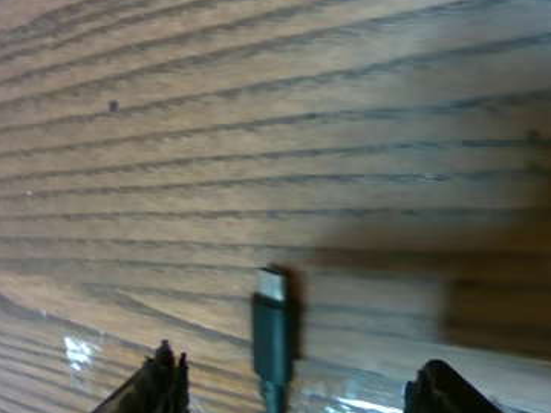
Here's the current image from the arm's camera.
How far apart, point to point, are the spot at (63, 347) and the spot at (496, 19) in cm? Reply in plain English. About 15.5 cm apart.
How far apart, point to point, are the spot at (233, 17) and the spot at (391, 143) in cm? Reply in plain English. About 4.9 cm apart.
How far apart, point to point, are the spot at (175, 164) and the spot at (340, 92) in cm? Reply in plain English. About 4.9 cm apart.
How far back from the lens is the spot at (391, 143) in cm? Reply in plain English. About 10.7 cm from the camera.
